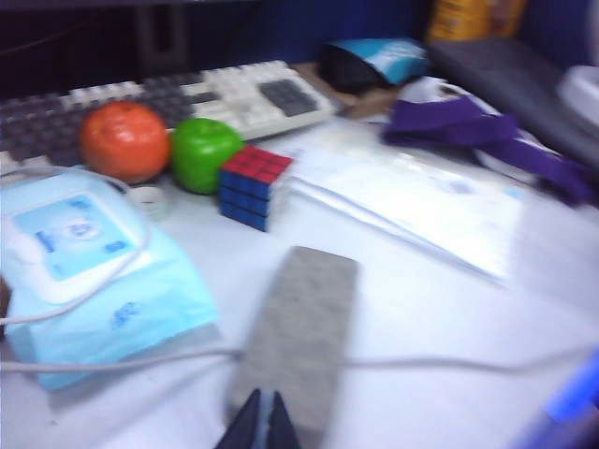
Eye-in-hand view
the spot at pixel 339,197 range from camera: 48.2 centimeters
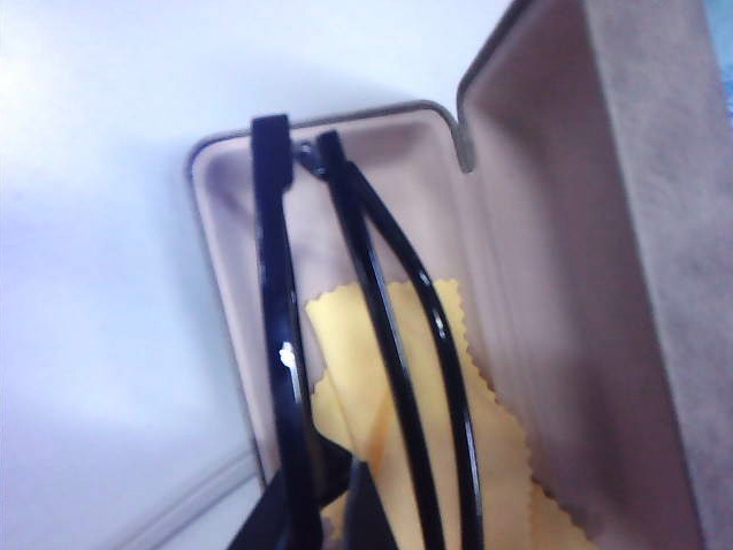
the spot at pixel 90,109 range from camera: 12.3 centimeters
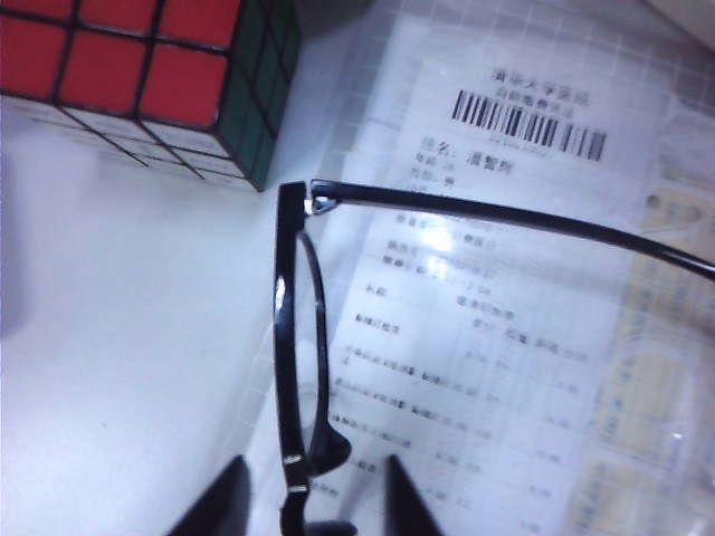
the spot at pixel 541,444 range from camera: 15.3 centimeters
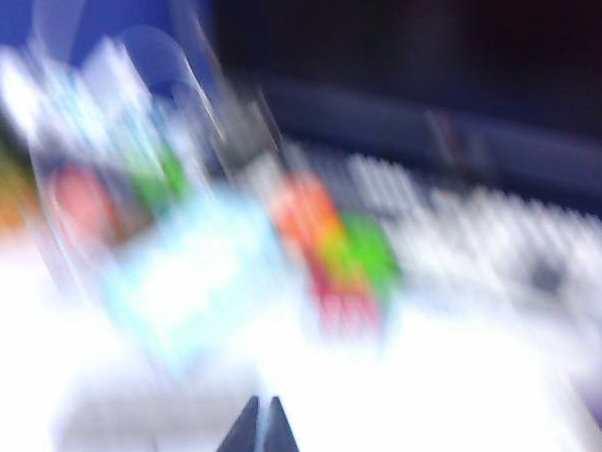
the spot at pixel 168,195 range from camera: 61.7 centimeters
